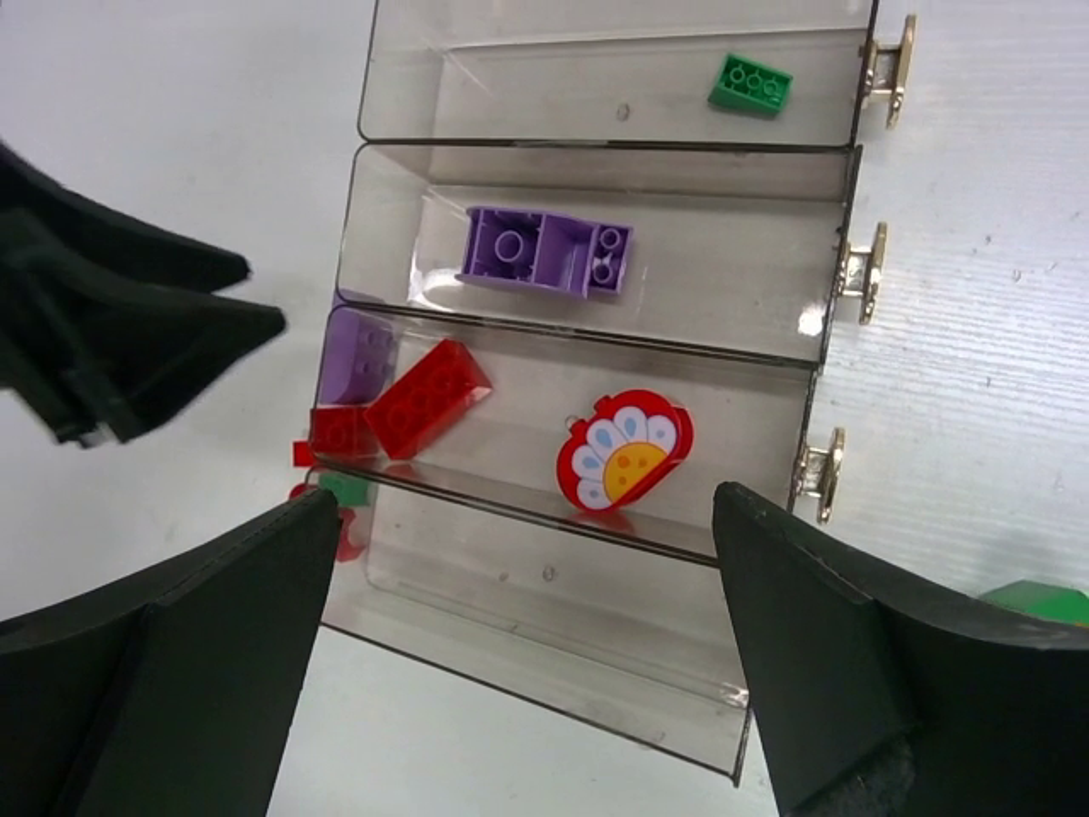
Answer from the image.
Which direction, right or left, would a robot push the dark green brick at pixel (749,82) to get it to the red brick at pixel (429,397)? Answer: left
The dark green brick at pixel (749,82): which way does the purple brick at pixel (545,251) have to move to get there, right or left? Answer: right
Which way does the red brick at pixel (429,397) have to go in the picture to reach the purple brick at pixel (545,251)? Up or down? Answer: up
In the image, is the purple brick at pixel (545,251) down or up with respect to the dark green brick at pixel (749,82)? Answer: down
